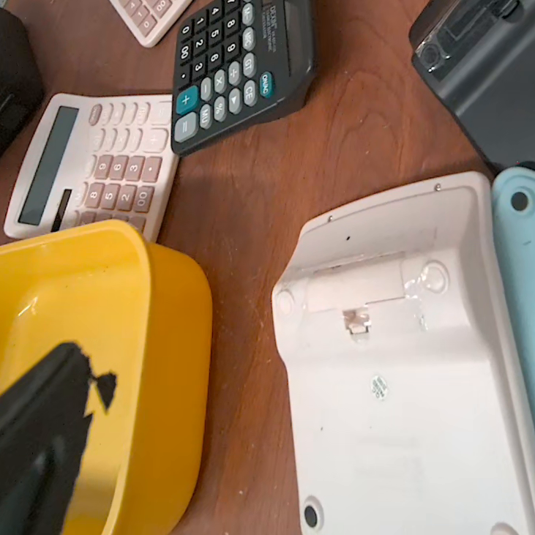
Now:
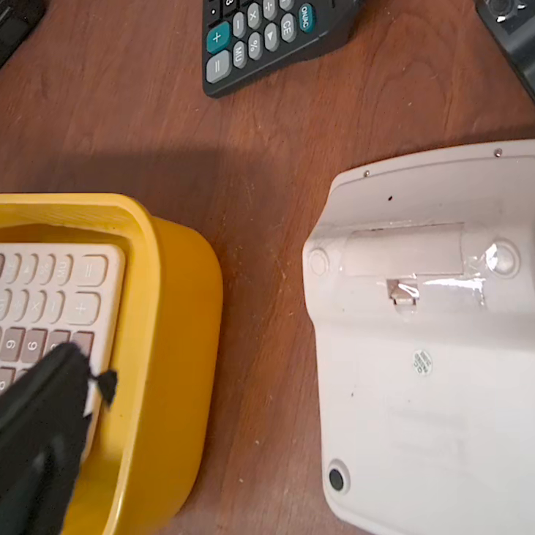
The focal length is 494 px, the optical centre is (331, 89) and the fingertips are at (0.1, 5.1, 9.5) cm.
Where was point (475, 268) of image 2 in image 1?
[413, 290]
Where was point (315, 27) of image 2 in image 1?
[274, 92]
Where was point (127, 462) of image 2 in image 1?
[119, 496]
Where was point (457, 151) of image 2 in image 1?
[405, 189]
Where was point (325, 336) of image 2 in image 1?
[295, 374]
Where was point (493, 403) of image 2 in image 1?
[440, 418]
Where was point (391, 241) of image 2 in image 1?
[346, 276]
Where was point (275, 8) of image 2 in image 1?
[239, 75]
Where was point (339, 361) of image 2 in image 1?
[309, 396]
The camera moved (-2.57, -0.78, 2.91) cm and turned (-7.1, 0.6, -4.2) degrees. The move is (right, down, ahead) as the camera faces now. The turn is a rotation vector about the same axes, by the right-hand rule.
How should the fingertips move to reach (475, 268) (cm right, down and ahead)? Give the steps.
Match in image 1: (413, 290)
Lens distortion: small
Corrected for the turn = (413, 290) rotated by (7.1, -0.6, 4.2) degrees = (392, 226)
Parallax in x = 392 - 475 = -83 px
Pixels from centre = 392 - 331 = 61 px
Depth = (focal length × move right - pixels from centre × move ahead) / parallax = (494 × (-2.57) - 61 × 2.91) / (-83) = (-1269.58 - 177.51) / (-83) = -1447.09 / (-83) = 17.4 cm
Right of the camera ≈ 5.1 cm
Down from the camera ≈ 5.9 cm
From the fingertips = (right, down, depth) - fingertips = (5.1, 5.9, 17.4) - (0.1, 5.1, 9.5) = (5.0, 0.8, 7.9) cm
Between the fingers? no
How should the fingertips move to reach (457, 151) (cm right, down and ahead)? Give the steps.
Match in image 1: (405, 189)
Lens distortion: small
Corrected for the turn = (405, 189) rotated by (7.1, -0.6, 4.2) degrees = (393, 131)
Parallax in x = 393 - 457 = -64 px
Pixels from centre = 393 - 331 = 62 px
Depth = (focal length × move right - pixels from centre × move ahead) / parallax = (494 × (-2.57) - 62 × 2.91) / (-64) = (-1269.58 - 180.42) / (-64) = -1450 / (-64) = 22.7 cm
Right of the camera = (x - centre x) × depth / focal length = (457 - 331) × 22.7 / 494 = 5.8 cm
Down from the camera = (y - centre y) × depth / focal length = (151 - 89) × 22.7 / 494 = 2.8 cm
From the fingertips = (right, down, depth) - fingertips = (5.8, 2.8, 22.7) - (0.1, 5.1, 9.5) = (5.7, -2.3, 13.2) cm
Between the fingers? no
